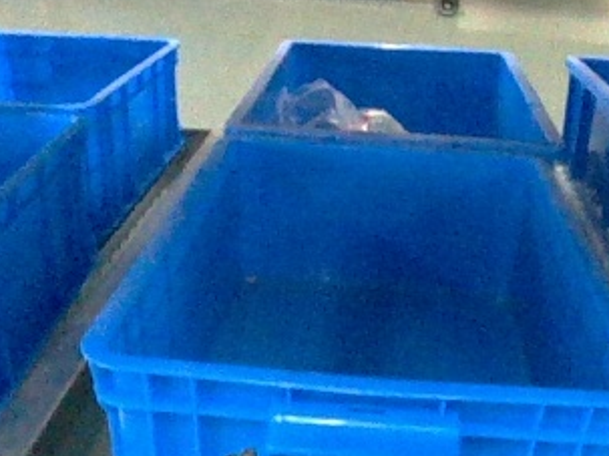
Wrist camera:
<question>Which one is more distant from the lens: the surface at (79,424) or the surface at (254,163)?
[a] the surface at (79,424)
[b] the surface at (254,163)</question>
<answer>[b] the surface at (254,163)</answer>
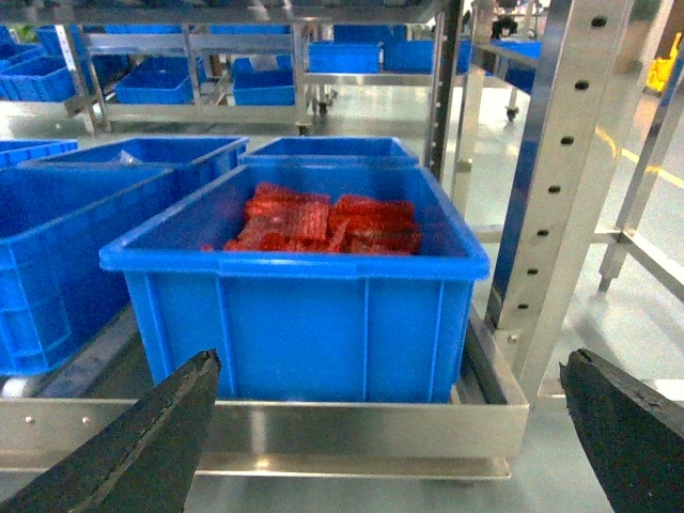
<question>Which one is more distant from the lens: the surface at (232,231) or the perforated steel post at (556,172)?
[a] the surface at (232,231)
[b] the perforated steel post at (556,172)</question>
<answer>[a] the surface at (232,231)</answer>
